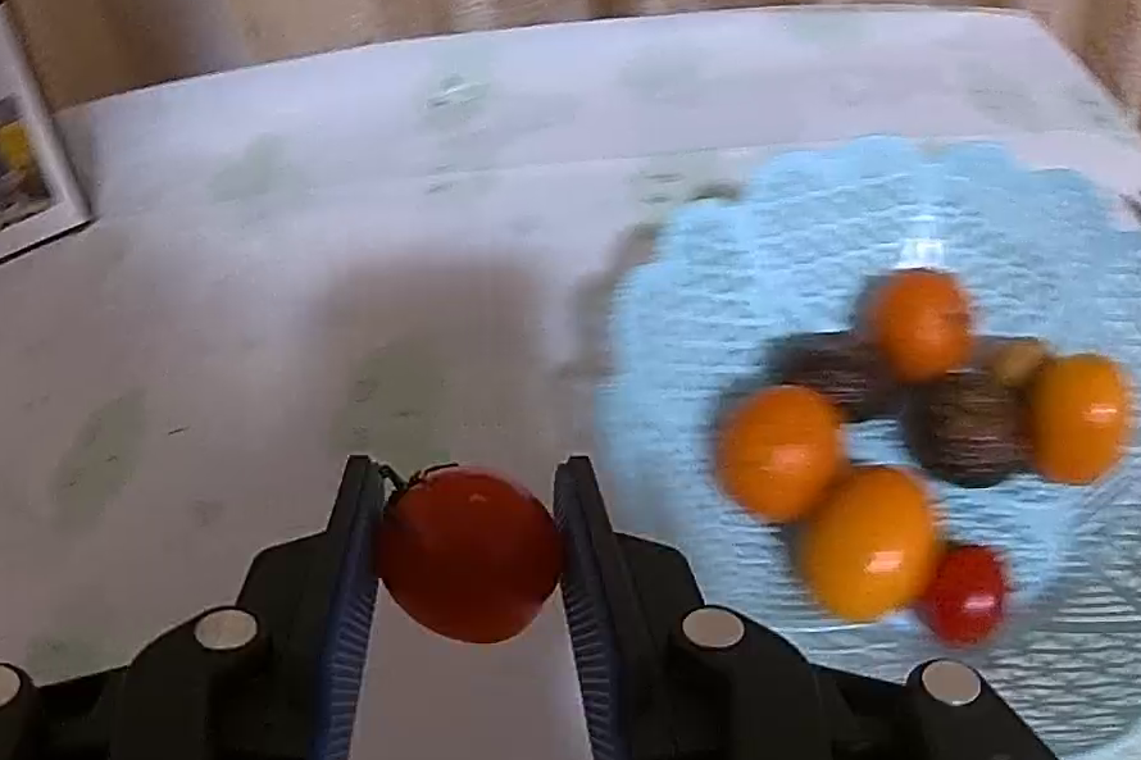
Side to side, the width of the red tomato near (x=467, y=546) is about 2.7 cm.
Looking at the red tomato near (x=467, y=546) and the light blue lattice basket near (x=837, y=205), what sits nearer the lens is the red tomato.
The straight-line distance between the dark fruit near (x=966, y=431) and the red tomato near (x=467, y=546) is 17.2 cm.
